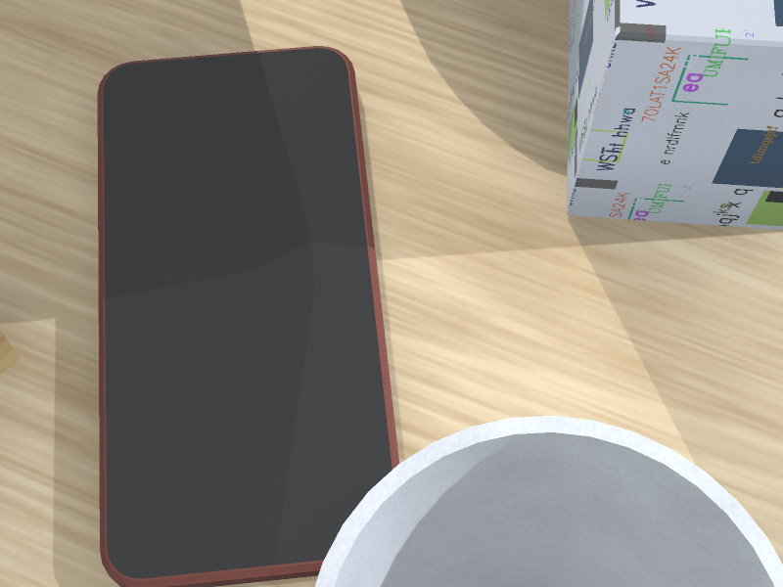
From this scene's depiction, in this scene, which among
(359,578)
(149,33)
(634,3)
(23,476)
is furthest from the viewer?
(149,33)

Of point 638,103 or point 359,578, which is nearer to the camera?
point 359,578

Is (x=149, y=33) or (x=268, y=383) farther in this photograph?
(x=149, y=33)

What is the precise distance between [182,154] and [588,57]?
4.31 inches

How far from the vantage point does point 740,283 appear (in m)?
0.32

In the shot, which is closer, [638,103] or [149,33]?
[638,103]

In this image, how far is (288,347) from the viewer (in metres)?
0.30

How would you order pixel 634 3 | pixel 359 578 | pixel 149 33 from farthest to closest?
pixel 149 33 > pixel 634 3 > pixel 359 578

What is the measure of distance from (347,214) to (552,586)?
111mm

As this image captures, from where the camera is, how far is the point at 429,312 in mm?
319

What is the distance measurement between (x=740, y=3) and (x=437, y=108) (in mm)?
103

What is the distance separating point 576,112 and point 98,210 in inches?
5.04

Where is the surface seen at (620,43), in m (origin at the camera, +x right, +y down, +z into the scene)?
(0.049, -0.053, 0.263)

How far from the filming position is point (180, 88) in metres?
0.34

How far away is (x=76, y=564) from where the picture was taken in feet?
0.95

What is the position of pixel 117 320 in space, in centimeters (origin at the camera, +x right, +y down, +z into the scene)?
(-6.8, 0.7, 30.8)

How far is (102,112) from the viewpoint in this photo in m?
0.34

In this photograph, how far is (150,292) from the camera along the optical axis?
0.31 m

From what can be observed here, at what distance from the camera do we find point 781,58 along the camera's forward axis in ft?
0.86

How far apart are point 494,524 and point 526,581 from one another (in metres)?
0.03

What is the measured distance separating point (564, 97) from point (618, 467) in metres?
0.16

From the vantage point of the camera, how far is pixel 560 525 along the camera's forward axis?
0.24 m

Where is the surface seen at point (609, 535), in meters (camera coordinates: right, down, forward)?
(0.042, 0.046, 0.236)
